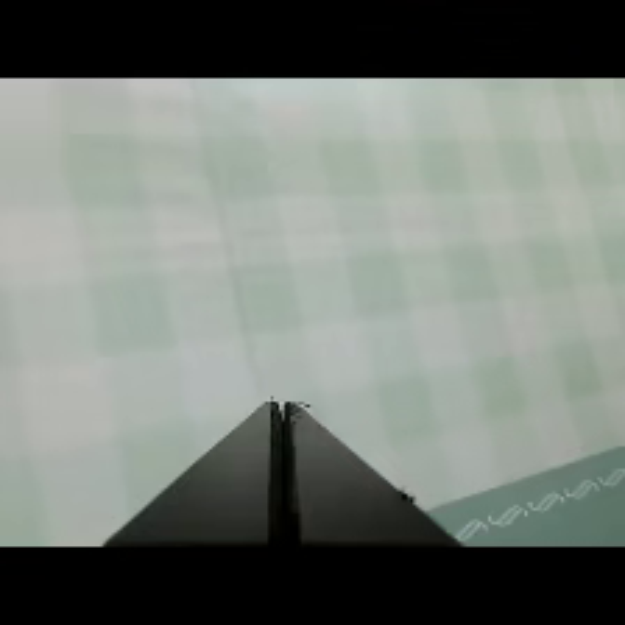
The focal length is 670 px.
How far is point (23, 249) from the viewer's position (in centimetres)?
32.5

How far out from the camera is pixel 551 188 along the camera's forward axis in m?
0.507

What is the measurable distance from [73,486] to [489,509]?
251 mm

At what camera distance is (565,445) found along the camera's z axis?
457 mm

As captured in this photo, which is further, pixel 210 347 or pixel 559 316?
pixel 559 316

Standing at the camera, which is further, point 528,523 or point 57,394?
point 528,523

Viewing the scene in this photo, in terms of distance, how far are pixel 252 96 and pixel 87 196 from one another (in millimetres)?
123

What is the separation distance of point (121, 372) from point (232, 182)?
0.418ft

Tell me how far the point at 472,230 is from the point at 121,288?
247 mm

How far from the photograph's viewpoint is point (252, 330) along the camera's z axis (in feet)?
1.214

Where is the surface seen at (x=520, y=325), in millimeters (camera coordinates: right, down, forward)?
(158, 1, 462)

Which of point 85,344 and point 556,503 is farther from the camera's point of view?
point 556,503

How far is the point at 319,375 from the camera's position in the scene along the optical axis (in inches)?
15.08

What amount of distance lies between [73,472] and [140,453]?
3.3 centimetres

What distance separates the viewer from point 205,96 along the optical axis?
0.388 metres

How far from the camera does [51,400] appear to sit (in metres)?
0.316

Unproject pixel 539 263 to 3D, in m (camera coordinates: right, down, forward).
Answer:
(0.180, -0.043, 0.484)

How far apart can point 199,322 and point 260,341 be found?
0.120 ft

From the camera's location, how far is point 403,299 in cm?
42.1

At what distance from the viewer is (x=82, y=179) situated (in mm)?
345

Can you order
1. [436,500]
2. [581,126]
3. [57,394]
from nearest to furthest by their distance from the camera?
1. [57,394]
2. [436,500]
3. [581,126]

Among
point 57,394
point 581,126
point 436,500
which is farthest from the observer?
point 581,126

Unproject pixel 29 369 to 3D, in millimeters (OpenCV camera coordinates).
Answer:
(-123, 22, 314)
